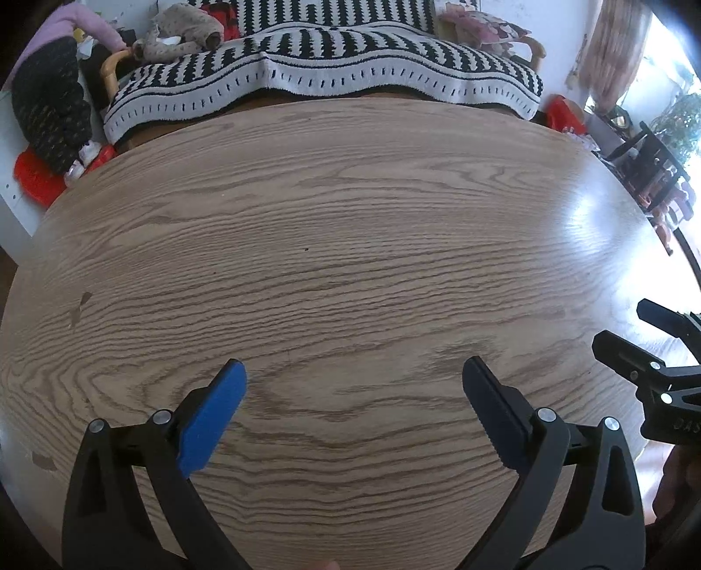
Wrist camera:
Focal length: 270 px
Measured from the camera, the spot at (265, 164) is 241 mm away.
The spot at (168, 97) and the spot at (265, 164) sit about 728 mm from each other.
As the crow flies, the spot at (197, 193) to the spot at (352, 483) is 266 mm.
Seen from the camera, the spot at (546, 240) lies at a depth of 209 mm.
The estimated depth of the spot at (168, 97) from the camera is 537 mm.
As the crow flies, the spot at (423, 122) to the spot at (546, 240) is 217 mm.
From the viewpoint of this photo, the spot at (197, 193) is 220 mm away.
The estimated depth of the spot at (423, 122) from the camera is 304 mm.
